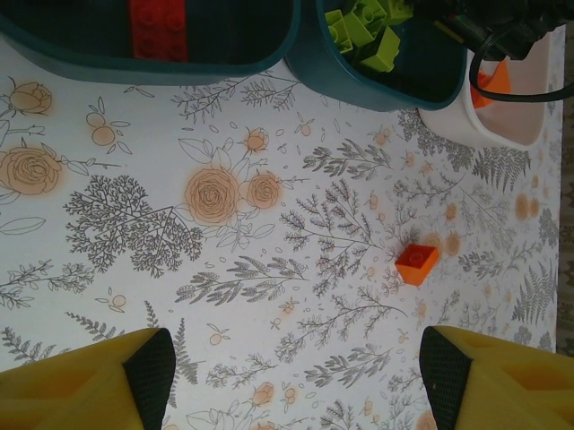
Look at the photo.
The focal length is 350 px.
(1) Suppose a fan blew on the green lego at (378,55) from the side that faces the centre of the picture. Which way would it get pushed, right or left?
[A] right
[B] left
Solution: A
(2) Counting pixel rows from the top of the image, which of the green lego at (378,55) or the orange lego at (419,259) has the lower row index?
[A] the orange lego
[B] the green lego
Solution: B
